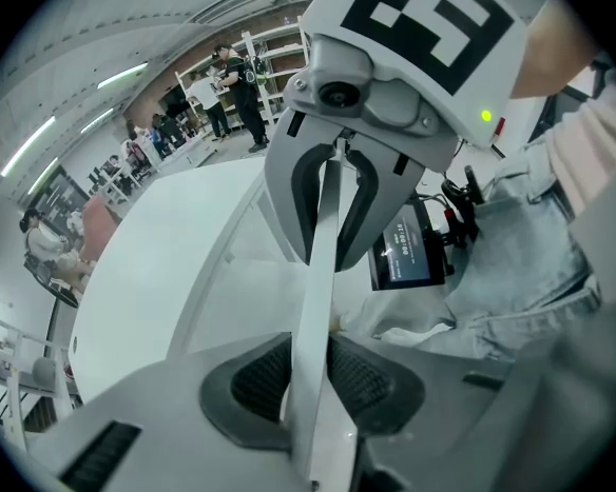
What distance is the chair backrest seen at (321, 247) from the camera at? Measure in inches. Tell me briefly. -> 4.3 in.
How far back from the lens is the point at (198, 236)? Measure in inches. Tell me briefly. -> 11.1 in from the camera.
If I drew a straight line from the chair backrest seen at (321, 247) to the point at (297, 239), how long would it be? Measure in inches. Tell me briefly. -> 0.7 in or so.
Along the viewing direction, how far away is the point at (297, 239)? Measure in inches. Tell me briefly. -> Around 4.6 in.
